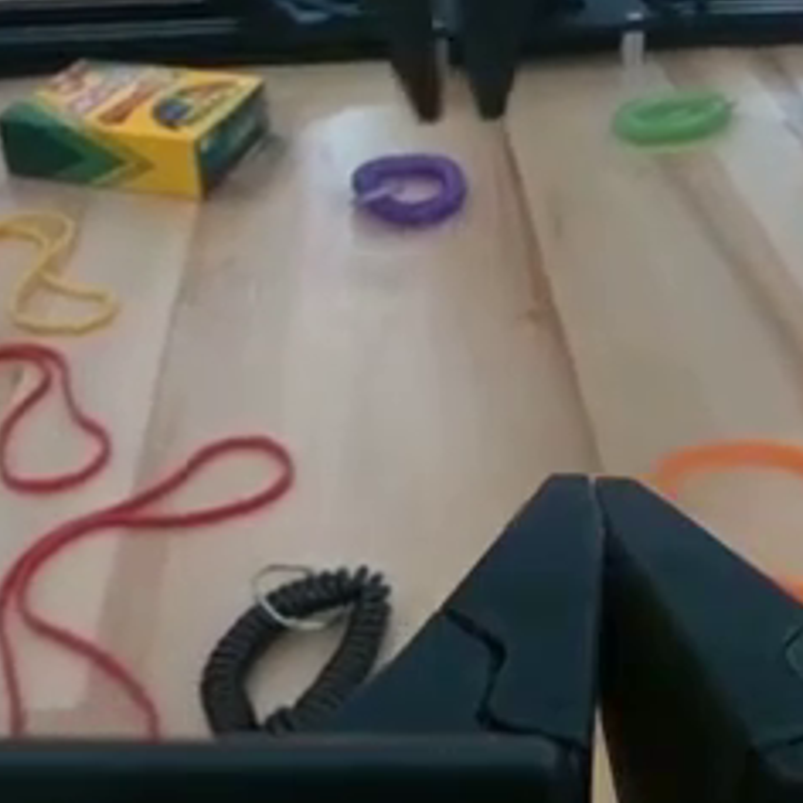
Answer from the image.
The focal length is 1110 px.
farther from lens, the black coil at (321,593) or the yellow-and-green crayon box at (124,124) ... yellow-and-green crayon box
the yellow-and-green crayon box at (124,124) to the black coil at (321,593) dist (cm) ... 27.4
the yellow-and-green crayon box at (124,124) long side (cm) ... 11.0
